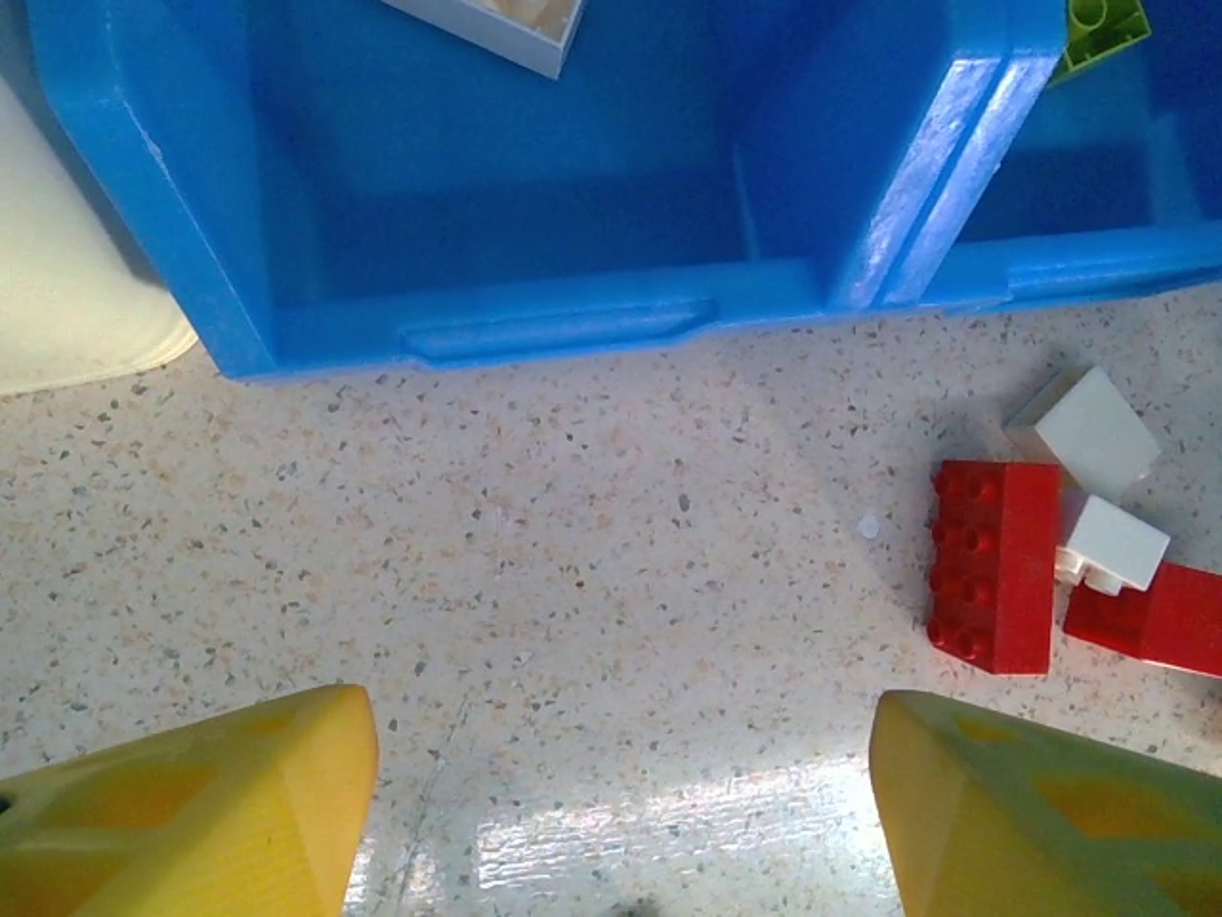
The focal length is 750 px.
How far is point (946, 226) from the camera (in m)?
0.161
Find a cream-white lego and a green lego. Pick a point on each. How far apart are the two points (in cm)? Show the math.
Cream-white lego: pixel (1079, 425), depth ~ 23.9 cm
Green lego: pixel (1104, 27), depth ~ 23.1 cm
Gap in the image plane ~ 12.5 cm
Depth gap = 23.9 - 23.1 = 0.8 cm
Total distance = sqrt(gap in the image plane**2 + depth gap**2) = sqrt(12.5**2 + 0.8**2) = 12.5 cm
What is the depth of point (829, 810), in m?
0.245
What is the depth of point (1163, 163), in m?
0.250
